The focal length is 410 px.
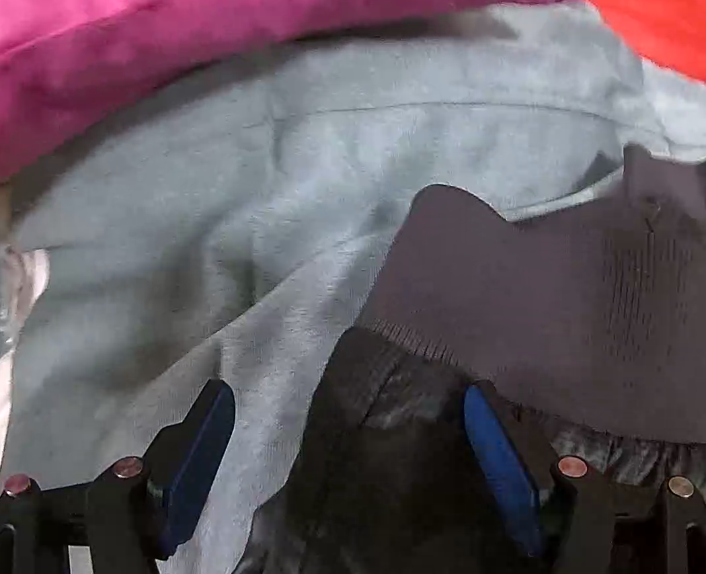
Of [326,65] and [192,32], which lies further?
[326,65]

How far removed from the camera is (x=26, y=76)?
9.8 cm

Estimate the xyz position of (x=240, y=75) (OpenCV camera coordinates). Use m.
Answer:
(-0.062, -0.117, 0.198)

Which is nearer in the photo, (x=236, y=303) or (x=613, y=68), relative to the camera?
(x=236, y=303)

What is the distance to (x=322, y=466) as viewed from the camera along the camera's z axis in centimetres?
11.6

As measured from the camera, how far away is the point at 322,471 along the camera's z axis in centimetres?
11.5

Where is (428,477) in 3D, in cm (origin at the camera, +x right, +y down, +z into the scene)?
(2.2, 5.7, 11.0)

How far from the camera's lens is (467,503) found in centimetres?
10.5

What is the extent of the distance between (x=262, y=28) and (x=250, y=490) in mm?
197

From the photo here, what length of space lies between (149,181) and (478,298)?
18.7 centimetres

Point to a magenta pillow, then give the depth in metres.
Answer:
(117,4), 0.100 metres

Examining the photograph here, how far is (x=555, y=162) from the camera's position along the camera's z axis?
0.693 feet

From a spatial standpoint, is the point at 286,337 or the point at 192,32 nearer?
the point at 192,32

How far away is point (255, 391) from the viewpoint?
0.172 m

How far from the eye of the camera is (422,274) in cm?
14.9

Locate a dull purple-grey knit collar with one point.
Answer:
(613,289)

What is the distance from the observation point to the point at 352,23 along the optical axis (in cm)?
17.6

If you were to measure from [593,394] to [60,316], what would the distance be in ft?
0.950

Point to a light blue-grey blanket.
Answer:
(215, 237)

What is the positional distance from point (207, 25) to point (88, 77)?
5.3cm
